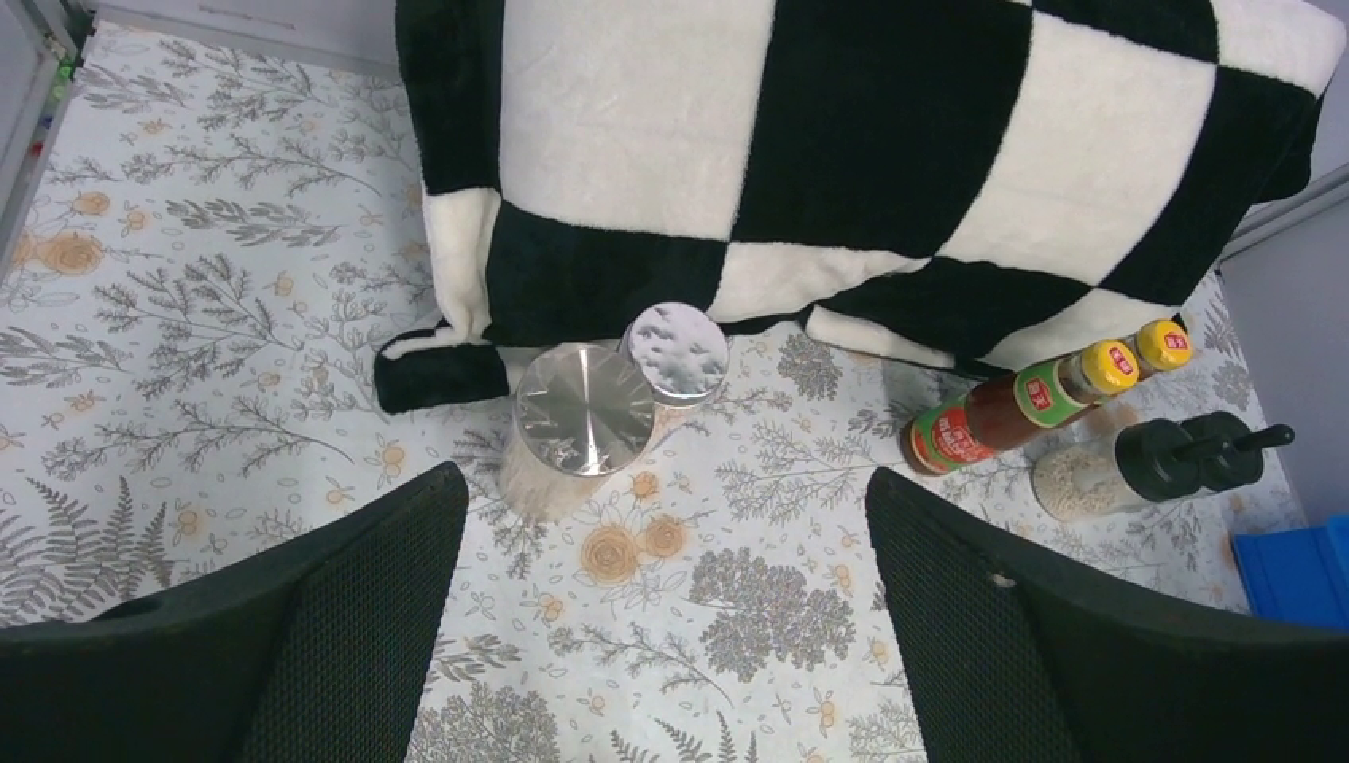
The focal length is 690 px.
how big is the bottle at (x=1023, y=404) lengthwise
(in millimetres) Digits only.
185
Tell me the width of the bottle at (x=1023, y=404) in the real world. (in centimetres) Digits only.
4.6
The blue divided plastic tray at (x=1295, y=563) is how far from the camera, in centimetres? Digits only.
60.5
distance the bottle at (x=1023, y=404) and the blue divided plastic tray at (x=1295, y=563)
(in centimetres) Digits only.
38.3
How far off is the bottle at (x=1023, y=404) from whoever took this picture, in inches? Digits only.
17.9
